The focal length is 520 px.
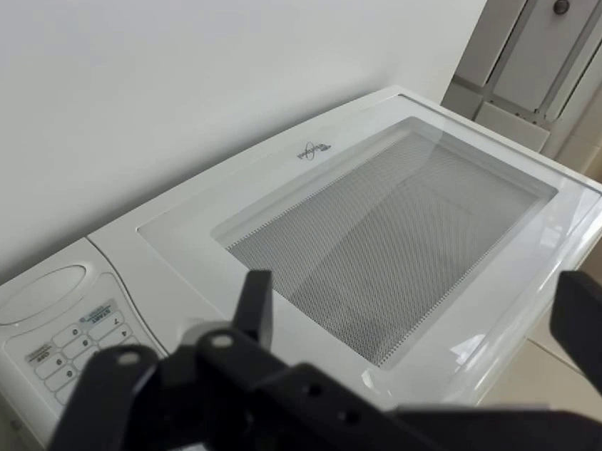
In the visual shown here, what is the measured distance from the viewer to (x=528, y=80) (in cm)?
138.9

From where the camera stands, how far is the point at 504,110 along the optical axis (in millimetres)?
1458

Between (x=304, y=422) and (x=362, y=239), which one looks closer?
(x=304, y=422)

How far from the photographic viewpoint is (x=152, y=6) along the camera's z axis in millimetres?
358

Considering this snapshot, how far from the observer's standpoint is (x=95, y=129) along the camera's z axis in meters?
0.376

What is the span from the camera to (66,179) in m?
0.381

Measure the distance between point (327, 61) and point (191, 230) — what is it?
0.240 m

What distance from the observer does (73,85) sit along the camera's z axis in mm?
347

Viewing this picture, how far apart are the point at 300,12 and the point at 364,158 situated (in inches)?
6.07

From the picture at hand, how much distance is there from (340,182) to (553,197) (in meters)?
0.206

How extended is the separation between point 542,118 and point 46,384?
1424mm

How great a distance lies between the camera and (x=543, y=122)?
1.424 meters

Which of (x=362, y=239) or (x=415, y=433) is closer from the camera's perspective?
(x=415, y=433)

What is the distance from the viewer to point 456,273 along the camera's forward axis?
0.429 m

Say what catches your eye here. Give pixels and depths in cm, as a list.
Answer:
- boxy white microwave [342, 253]: 44.1 cm

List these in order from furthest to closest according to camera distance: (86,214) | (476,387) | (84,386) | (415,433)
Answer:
(86,214), (476,387), (84,386), (415,433)

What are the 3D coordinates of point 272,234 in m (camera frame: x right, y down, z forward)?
(-0.024, 0.008, 0.446)

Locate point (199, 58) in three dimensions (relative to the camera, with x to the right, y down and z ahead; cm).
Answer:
(-7.9, -13.1, 41.2)
